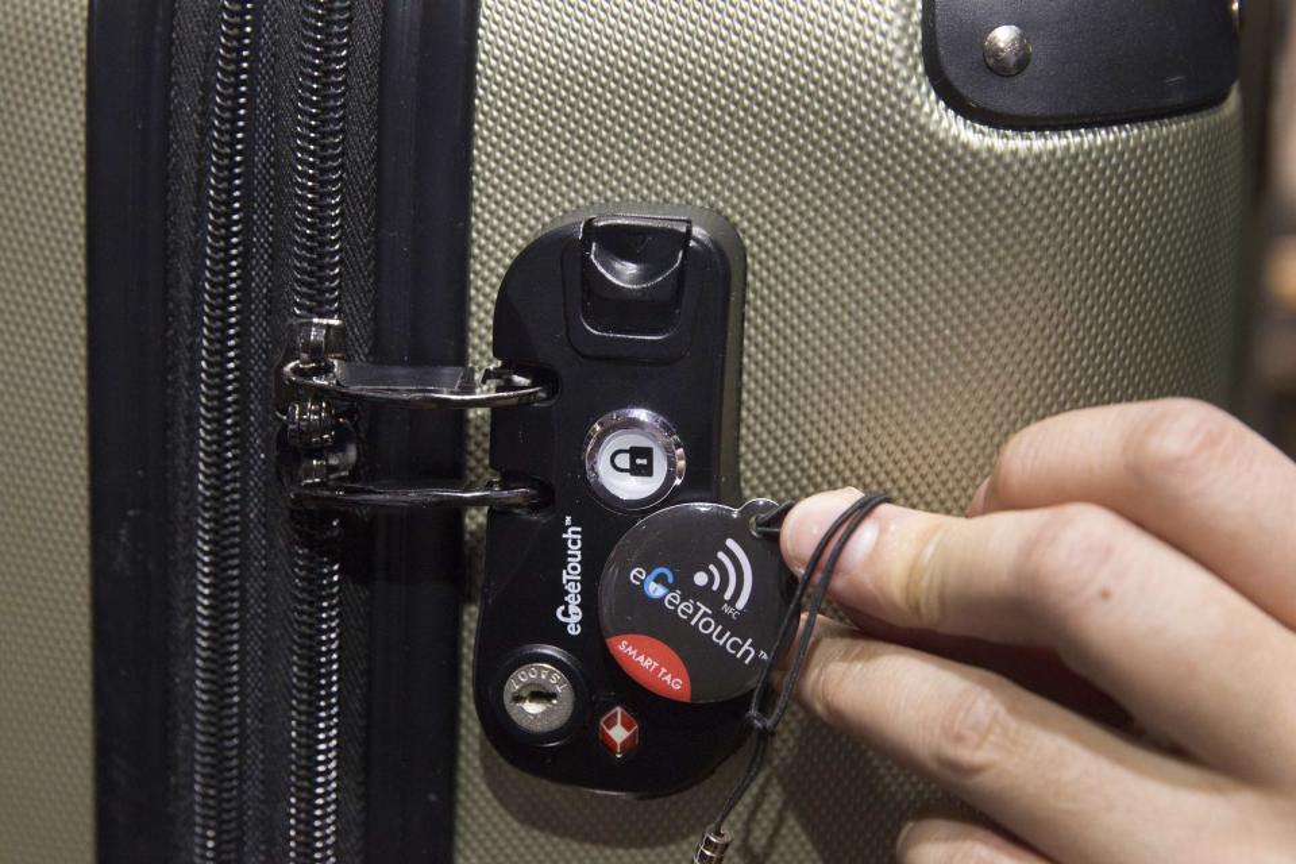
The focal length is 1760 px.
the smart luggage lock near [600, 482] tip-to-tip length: 0.08 m
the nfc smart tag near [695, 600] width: 0.03 m
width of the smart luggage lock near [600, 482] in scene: 0.04 m
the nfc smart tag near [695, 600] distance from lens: 0.26 m
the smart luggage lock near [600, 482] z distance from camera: 0.26 m
